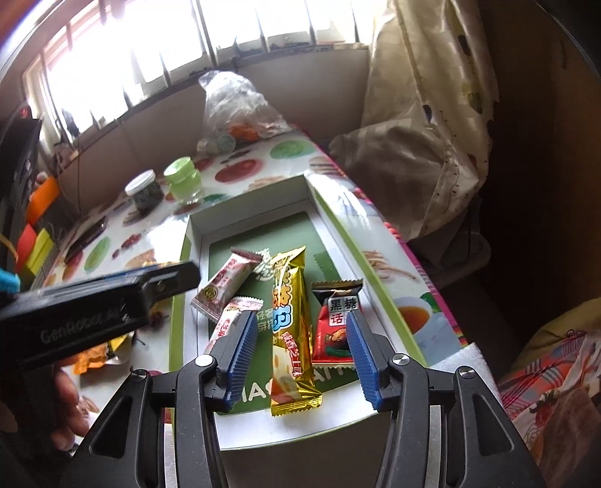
**Given the point at 465,151 and the point at 393,215, return the one farther from the camera.**
the point at 393,215

**Given the point at 162,372 and the point at 414,105, return the one farther from the camera.**
the point at 414,105

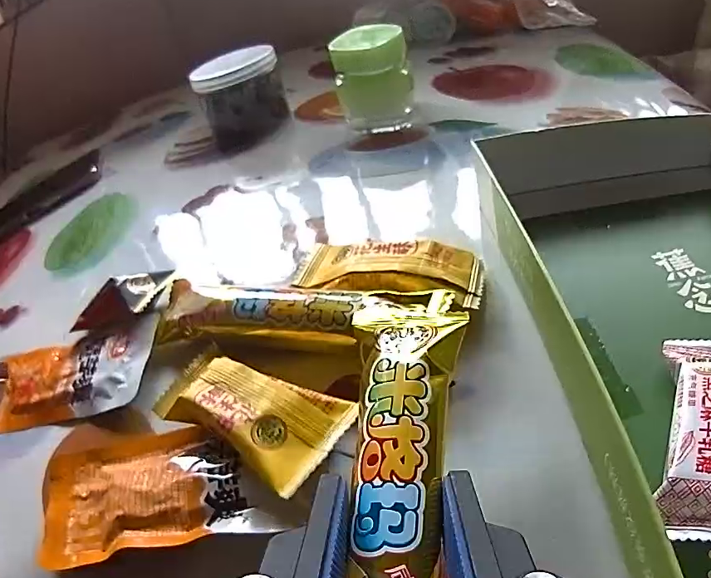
**Given the point at 399,213 and the point at 374,385, return the one farther from the camera.**
the point at 399,213

**Given the point at 470,575 and the point at 507,394, return the one farther from the camera.**
the point at 507,394

